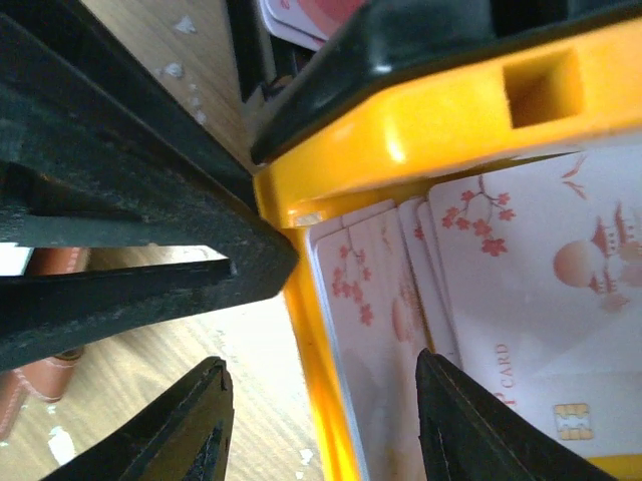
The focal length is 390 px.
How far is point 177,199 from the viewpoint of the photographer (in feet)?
0.219

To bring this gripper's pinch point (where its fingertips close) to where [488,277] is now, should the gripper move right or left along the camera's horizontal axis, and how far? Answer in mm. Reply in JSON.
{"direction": "right", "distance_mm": 44}

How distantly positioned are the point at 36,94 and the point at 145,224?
6.2cm

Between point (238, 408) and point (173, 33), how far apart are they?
0.140 metres

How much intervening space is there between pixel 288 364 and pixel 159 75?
11.4 cm

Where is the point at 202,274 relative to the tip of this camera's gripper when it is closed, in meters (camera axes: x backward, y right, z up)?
(0.009, -0.027, 0.026)

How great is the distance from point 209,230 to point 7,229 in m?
0.060

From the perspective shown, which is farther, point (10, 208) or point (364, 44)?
point (10, 208)

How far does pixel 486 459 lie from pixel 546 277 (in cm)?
5.7

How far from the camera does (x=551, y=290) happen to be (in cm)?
10.2

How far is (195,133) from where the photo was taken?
0.315 feet

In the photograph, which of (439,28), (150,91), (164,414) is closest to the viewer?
(439,28)

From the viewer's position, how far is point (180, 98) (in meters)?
0.139

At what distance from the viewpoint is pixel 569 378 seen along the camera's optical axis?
0.106 m

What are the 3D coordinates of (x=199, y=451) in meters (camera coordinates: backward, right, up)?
(-0.079, -0.025, -0.043)

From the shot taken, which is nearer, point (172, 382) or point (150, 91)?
point (150, 91)

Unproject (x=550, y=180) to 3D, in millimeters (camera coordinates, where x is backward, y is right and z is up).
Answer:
(-97, 56, 15)

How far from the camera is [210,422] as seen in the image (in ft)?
0.271

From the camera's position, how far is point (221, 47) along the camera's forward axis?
0.430ft

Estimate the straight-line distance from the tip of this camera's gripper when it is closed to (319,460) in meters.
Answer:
0.071

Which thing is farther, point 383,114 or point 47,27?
point 47,27

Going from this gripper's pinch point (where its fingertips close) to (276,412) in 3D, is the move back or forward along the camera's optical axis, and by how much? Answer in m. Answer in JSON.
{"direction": "forward", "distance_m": 0.053}

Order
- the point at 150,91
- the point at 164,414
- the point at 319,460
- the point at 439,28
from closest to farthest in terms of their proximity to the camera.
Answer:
the point at 439,28 → the point at 164,414 → the point at 150,91 → the point at 319,460

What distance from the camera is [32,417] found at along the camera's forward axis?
188 millimetres

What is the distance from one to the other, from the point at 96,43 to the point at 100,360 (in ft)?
0.452

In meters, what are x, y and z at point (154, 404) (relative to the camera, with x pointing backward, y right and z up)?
(-0.069, -0.030, -0.029)

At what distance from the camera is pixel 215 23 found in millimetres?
130
